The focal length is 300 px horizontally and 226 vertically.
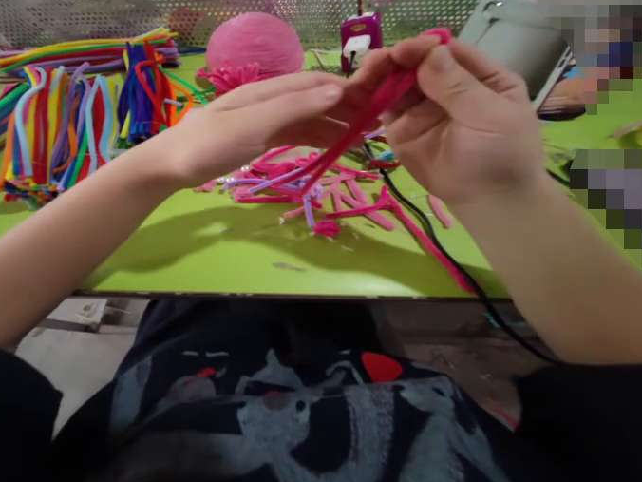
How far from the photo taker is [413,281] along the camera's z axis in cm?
29.2

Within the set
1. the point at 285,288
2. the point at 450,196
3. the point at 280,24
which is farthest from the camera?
the point at 280,24

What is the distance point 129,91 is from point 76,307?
1.008m

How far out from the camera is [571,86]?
1.367ft

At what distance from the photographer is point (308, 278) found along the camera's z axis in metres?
0.276

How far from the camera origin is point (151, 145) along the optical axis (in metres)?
0.138

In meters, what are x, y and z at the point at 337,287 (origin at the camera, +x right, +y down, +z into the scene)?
(0.011, 0.051, 0.278)

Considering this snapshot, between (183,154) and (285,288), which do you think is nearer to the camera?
(183,154)

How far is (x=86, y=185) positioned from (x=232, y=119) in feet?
0.322

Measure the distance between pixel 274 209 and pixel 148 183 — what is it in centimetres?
17.1

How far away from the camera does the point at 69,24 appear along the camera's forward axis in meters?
0.437

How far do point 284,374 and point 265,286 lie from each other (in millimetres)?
117

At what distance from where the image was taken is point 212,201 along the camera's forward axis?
0.299 m

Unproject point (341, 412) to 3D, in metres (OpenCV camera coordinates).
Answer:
(0.008, 0.138, 0.218)

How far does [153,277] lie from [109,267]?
0.141 feet

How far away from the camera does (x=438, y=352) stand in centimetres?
114.9

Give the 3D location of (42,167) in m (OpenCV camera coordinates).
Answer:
(-0.283, -0.095, 0.234)

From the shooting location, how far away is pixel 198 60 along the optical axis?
472 millimetres

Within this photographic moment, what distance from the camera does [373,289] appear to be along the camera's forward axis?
28.2 cm

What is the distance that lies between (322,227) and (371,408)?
170 millimetres

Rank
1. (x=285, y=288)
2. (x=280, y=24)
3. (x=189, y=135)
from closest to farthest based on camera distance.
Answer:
(x=189, y=135) → (x=285, y=288) → (x=280, y=24)

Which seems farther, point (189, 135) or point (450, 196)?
point (450, 196)
